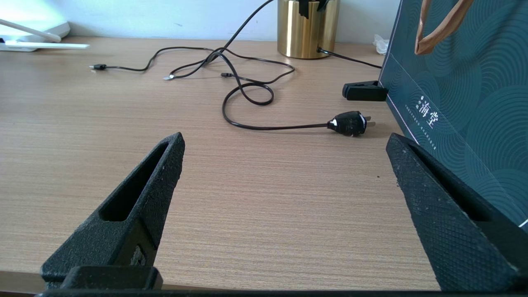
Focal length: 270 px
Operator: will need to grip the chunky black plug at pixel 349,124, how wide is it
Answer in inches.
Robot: 1.1 in
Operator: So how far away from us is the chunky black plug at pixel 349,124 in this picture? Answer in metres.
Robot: 0.302 m
